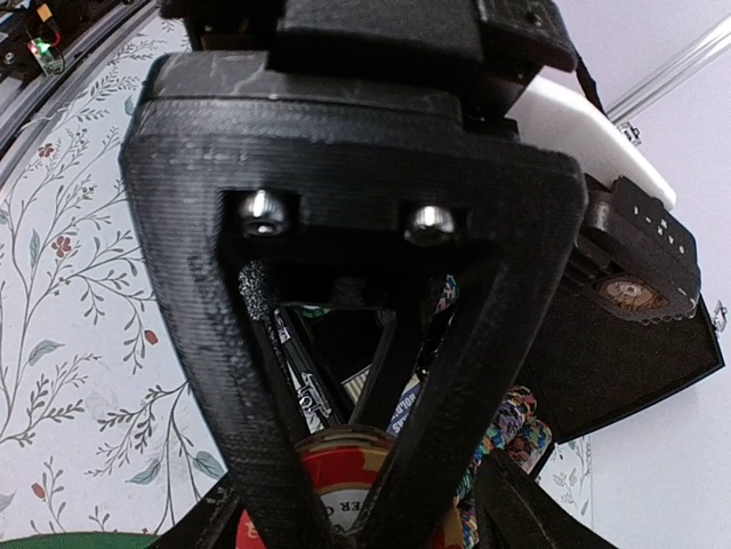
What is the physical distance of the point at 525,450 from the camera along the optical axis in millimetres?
321

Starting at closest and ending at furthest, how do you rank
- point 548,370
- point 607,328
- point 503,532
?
point 503,532
point 607,328
point 548,370

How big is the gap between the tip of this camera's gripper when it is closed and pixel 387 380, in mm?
25

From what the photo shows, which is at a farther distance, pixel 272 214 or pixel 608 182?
pixel 608 182

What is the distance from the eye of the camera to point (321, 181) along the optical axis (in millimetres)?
44

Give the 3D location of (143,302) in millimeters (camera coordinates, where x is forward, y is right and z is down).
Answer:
(241, -156, 21)

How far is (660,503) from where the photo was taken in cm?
32.9

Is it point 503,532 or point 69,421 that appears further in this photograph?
point 69,421

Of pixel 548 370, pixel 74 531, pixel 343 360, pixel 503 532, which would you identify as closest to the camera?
pixel 503 532

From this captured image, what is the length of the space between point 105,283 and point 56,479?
5.42 inches

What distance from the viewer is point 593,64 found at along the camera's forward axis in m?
0.503

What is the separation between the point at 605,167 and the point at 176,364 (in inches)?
10.26

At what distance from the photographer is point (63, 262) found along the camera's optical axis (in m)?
0.216

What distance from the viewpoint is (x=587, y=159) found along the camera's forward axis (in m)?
0.087

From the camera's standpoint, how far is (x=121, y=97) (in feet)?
0.951

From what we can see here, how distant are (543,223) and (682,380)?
1.318ft

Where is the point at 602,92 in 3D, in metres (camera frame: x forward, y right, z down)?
(0.544, 0.410, -0.314)

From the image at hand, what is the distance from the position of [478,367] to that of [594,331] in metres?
0.365

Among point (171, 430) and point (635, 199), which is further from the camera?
point (171, 430)

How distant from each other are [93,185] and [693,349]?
558mm

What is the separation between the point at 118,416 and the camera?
0.201 m

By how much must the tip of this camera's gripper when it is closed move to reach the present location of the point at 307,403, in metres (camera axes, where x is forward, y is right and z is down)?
(0.166, -0.043, 0.039)

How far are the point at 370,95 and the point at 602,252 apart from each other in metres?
0.075

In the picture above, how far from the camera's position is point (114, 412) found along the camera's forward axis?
0.201 metres

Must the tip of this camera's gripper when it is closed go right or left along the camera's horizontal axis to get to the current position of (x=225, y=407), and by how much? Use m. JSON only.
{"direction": "left", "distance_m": 0.020}

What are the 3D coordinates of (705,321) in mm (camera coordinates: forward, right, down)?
(277, 328, 48)

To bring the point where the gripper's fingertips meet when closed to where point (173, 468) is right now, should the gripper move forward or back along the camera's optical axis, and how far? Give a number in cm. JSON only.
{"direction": "forward", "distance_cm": 11.3}
